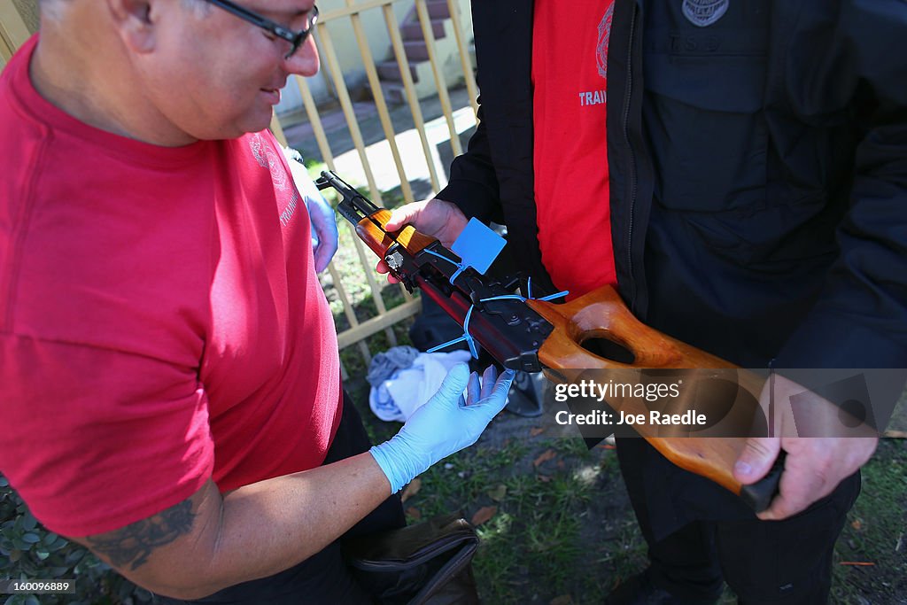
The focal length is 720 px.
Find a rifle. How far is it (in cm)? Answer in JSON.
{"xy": [569, 342], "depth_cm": 86.2}
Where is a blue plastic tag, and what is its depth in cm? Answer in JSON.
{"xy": [478, 246], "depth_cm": 98.7}
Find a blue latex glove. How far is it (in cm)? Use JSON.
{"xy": [443, 423], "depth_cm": 88.0}
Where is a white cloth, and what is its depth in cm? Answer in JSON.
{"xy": [413, 384], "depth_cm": 184.5}
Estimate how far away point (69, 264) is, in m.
0.613
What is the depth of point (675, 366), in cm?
80.2
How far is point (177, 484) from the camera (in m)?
0.634
